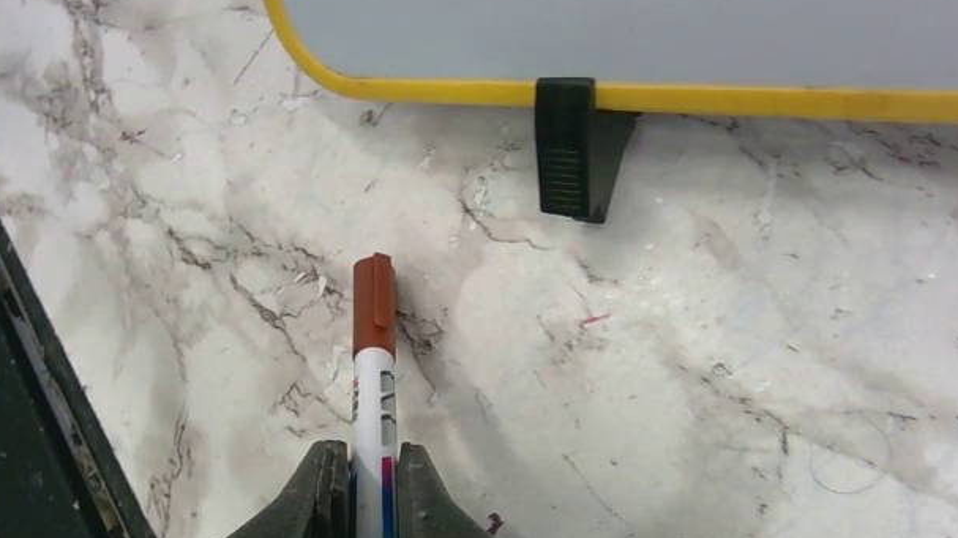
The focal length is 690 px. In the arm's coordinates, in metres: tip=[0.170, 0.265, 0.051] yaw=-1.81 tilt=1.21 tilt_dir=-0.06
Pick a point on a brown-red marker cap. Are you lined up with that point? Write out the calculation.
Brown-red marker cap: pixel (376, 284)
Going straight down, the gripper lands at: (378, 457)
Gap right in the picture ≈ -0.011 m
Gap up in the picture ≈ 0.051 m
Picture right, in the arm's axes = (cos(yaw), sin(yaw)) = (cos(-1.81), sin(-1.81)) = (-0.237, -0.972)
Picture up, in the arm's axes = (-sin(yaw), cos(yaw)) = (0.972, -0.237)
Move = gap right × picture right + gap up × picture up = -0.011 × (-0.237, -0.972) + 0.051 × (0.972, -0.237) = (0.052, -0.001) m
New position = tip + move = (0.170, 0.265) + (0.052, -0.001) = (0.222, 0.264) m
Length of the move = √(0.052² + (-0.001)²) = 0.052 m
Lined up (within 0.02 m)? 0.052 ≥ 0.02, so no
